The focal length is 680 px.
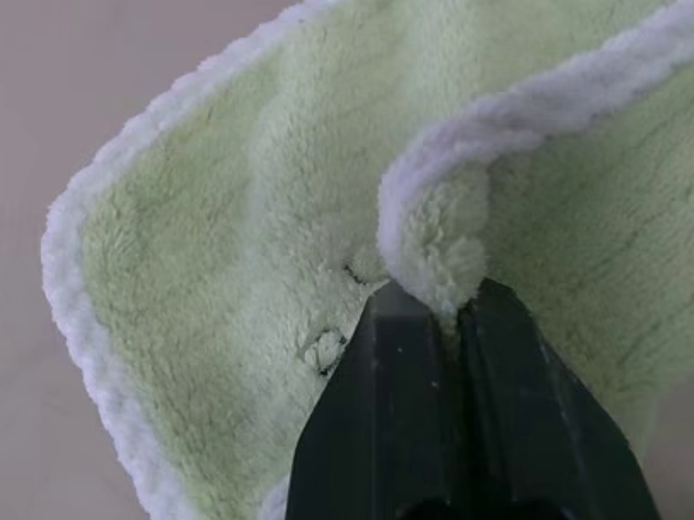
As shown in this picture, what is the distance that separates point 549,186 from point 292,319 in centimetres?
4.4

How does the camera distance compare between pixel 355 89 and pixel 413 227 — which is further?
pixel 355 89

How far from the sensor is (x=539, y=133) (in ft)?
0.31

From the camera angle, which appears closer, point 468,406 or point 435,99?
point 468,406

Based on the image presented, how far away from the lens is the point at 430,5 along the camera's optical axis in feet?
0.42

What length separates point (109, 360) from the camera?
107 mm

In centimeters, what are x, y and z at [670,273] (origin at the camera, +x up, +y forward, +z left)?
(-0.2, 9.7, -4.7)

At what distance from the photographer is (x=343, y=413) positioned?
2.64 inches

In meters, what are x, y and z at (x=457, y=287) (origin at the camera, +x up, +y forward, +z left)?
(-0.003, 0.079, -0.013)

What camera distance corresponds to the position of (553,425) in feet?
0.21

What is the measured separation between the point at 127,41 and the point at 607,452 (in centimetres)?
15.4

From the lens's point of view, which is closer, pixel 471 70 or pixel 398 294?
pixel 398 294

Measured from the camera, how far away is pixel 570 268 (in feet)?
0.32

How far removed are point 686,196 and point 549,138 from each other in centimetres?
2.3

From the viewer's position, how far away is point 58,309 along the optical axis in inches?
4.52

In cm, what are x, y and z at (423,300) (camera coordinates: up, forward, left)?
(-0.5, 7.8, -0.9)

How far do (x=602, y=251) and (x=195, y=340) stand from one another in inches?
2.49

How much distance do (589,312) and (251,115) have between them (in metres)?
0.07

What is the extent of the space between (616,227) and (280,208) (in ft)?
0.17

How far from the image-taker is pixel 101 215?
4.52 inches

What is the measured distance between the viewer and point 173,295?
0.11 m
